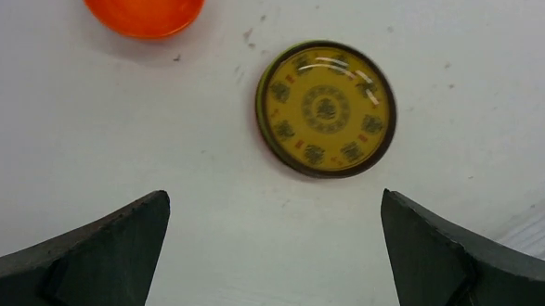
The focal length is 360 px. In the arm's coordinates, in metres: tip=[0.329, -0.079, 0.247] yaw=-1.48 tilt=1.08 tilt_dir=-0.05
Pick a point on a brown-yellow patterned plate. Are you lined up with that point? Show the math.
Brown-yellow patterned plate: pixel (326, 103)
Where the gripper would land if it went straight down: (222, 228)
Gap right in the image ≈ 0.105 m
Gap up in the image ≈ 0.134 m
Image right, in the arm's axes = (cos(yaw), sin(yaw)) = (cos(-1.48), sin(-1.48)) = (0.091, -0.996)
Image up, in the arm's axes = (-sin(yaw), cos(yaw)) = (0.996, 0.091)
Move = gap right · image right + gap up · image up = 0.105 · (0.091, -0.996) + 0.134 · (0.996, 0.091) = (0.143, -0.092) m
New position = tip + move = (0.329, -0.079) + (0.143, -0.092) = (0.472, -0.171) m
Length of the move = √(0.143² + (-0.092)²) = 0.170 m
Lined up (within 0.02 m)? 0.170 ≥ 0.02, so no
